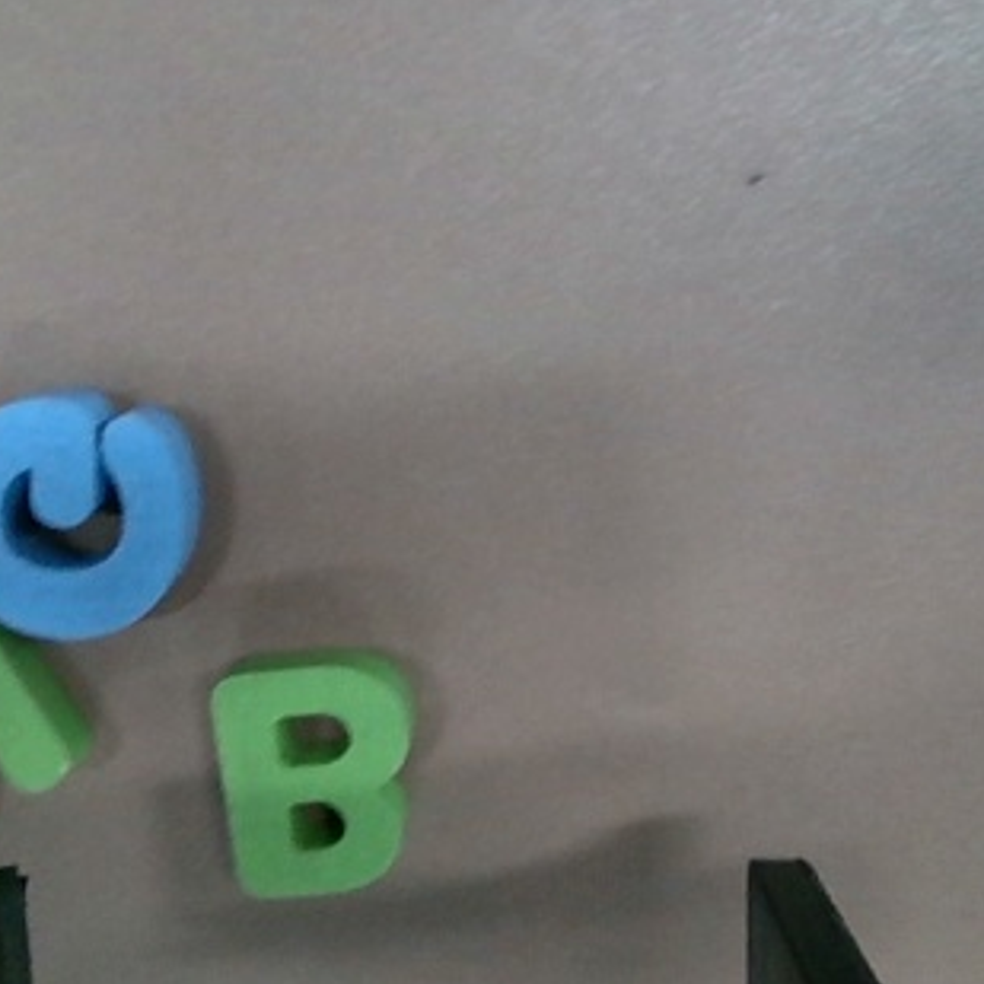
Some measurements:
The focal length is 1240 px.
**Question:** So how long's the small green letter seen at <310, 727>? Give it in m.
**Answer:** 0.033 meters

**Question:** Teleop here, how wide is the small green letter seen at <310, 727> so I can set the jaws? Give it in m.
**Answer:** 0.023 meters

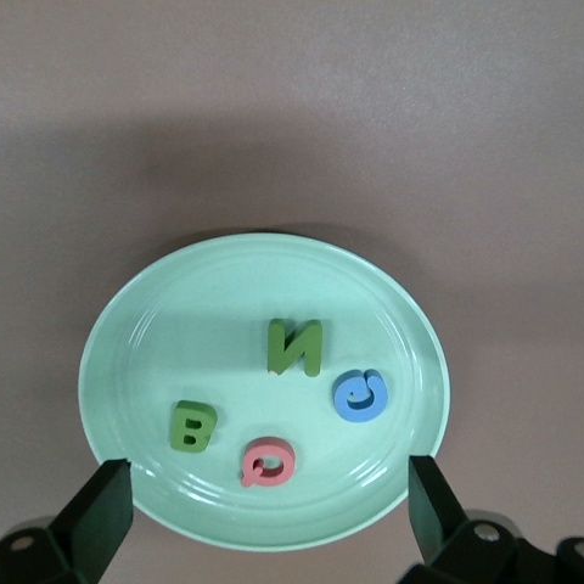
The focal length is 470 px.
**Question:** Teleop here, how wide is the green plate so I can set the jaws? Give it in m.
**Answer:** 0.194 meters

